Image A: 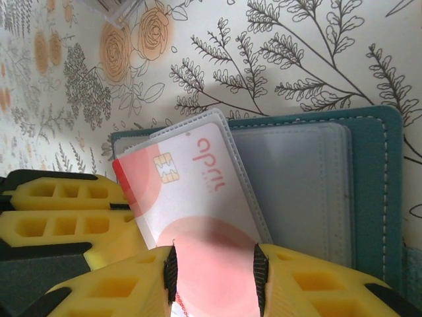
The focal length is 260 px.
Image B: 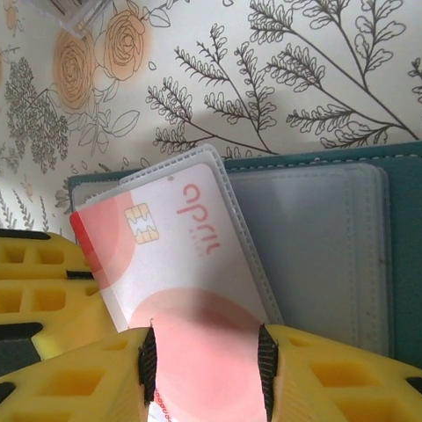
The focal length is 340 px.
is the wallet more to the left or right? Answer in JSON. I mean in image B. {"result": "right"}
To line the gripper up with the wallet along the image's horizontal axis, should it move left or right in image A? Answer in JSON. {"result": "right"}
